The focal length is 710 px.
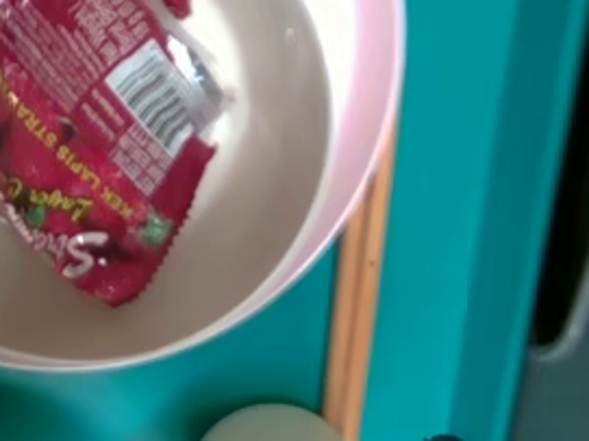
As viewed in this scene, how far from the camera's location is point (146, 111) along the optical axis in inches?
7.35

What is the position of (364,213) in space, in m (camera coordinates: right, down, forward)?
(0.022, -0.002, 0.240)

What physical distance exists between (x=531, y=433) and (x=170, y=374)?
133 mm

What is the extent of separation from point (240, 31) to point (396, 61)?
0.045m

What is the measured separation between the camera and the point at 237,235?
195 millimetres

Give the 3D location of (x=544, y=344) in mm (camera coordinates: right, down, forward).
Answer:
(86, 43, 262)

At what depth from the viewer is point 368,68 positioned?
0.683ft

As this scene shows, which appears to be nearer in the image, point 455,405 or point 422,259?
point 422,259

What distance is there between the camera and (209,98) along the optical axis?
19.7 cm

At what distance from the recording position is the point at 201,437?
250 millimetres

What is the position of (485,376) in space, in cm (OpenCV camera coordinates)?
(6.8, 5.7, 27.1)

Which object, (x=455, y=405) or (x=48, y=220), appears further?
(x=455, y=405)

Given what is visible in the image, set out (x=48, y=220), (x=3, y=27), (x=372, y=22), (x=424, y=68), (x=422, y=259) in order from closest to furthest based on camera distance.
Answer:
(x=3, y=27)
(x=48, y=220)
(x=372, y=22)
(x=424, y=68)
(x=422, y=259)

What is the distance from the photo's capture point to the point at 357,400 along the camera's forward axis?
0.841 feet

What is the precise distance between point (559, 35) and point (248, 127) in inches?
4.13

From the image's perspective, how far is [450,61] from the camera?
23.5 centimetres

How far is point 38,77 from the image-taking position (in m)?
0.159

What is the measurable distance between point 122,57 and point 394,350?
0.148 metres

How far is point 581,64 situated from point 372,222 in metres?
0.082

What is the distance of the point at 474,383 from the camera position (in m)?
0.274

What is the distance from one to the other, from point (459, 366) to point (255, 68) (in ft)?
0.470

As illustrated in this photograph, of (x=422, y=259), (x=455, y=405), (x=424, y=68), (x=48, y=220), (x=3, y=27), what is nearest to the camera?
(x=3, y=27)
